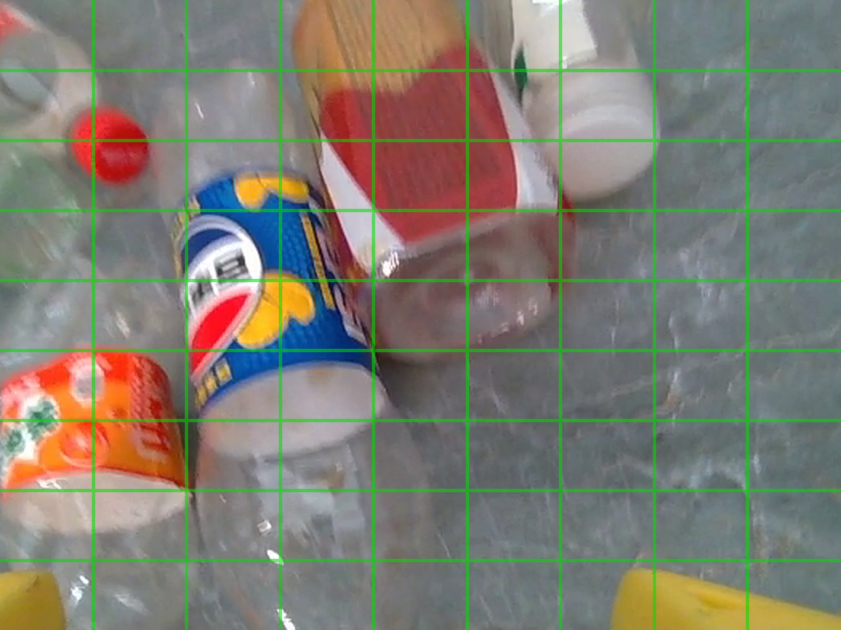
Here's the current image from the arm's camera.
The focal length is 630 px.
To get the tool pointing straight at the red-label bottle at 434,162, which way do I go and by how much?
Right: 1.1 inches; up: 1.9 inches.
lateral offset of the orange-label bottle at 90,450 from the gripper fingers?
Left: 2.8 inches.
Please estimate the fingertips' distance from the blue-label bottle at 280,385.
3.1 inches.
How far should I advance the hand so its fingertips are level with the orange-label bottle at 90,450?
3.2 inches.
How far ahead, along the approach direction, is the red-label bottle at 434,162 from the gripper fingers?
4.4 inches.
